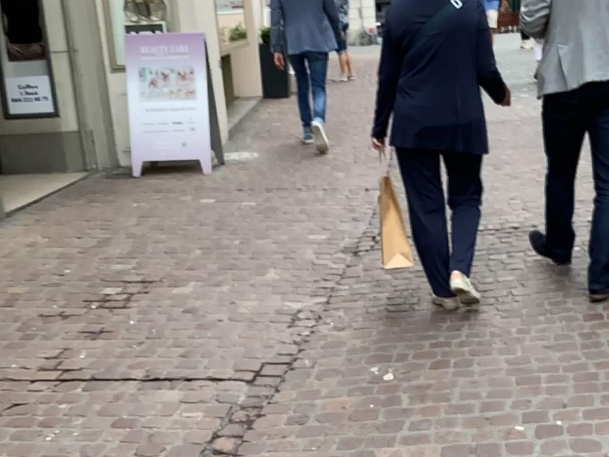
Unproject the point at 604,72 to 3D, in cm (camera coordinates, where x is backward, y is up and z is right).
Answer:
(-421, 65, 124)

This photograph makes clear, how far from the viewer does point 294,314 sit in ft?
15.6

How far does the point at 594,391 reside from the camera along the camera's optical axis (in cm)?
348

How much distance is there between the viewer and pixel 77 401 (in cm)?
397

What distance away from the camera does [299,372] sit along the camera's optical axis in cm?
405

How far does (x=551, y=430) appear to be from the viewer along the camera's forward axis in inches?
127

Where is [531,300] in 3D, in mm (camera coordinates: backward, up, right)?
(-4535, -317, 1012)

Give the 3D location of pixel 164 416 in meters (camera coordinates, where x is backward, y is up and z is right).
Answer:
(-3.77, -0.67, -0.50)

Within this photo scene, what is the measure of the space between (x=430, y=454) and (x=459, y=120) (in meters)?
1.57

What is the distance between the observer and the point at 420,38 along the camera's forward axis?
421cm

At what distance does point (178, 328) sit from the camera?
470cm

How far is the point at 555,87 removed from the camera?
14.1 ft

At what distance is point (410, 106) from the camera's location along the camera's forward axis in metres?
4.26
